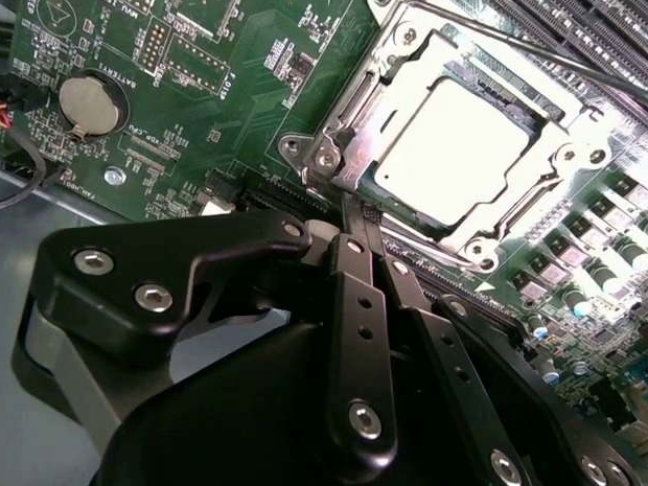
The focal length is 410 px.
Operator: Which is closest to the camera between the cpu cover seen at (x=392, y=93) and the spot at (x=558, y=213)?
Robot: cpu cover seen at (x=392, y=93)
